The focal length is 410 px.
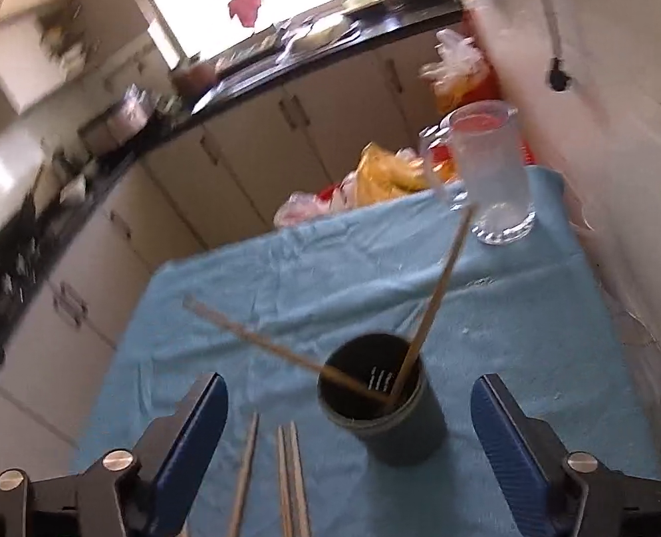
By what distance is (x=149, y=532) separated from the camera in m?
0.061

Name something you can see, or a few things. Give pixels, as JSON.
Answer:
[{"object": "dark holder", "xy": [384, 418]}]

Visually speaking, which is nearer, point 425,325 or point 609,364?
point 425,325

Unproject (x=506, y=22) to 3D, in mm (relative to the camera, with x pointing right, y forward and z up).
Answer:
(381, 722, 543)

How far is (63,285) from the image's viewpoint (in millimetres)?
1141

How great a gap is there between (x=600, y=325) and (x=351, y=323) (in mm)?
274

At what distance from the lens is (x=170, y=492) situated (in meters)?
0.073

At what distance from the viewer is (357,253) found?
55.7 centimetres

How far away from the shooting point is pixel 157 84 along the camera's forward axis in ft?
6.226

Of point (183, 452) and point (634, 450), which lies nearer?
point (183, 452)

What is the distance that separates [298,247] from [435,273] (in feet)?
0.780

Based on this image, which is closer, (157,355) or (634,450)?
(634,450)

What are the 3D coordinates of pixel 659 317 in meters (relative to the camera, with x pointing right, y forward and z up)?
(0.435, 0.411, -0.066)

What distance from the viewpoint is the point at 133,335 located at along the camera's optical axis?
646 millimetres

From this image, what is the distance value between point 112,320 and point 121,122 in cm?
84.0

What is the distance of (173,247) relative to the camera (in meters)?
1.748

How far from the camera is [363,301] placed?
0.484 m

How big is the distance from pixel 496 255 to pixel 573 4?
35.6cm
